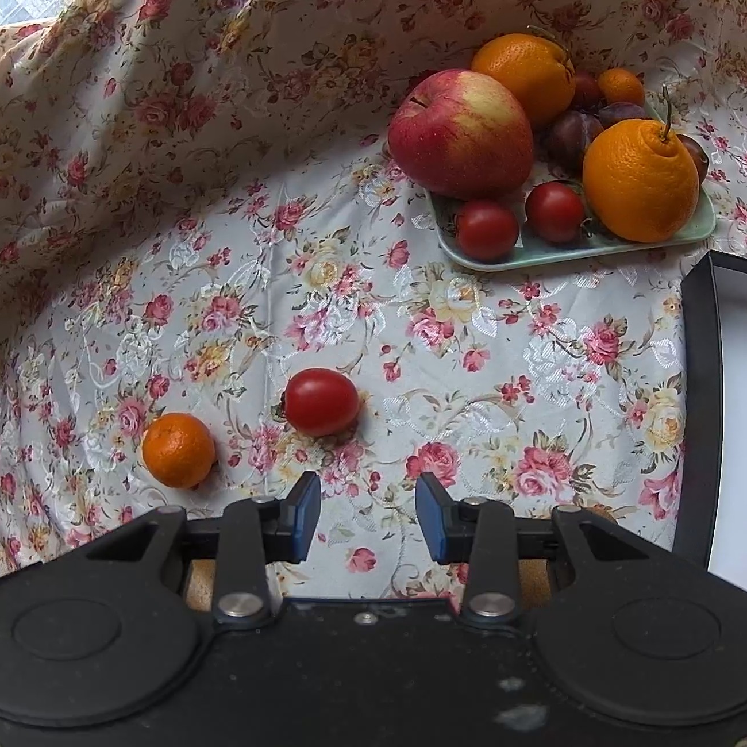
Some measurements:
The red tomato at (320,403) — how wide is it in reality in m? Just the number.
0.038
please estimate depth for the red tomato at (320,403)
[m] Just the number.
0.203
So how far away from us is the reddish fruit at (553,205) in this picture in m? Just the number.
0.199
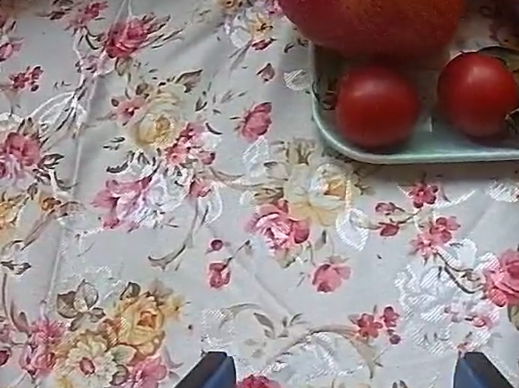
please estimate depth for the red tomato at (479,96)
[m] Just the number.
0.256
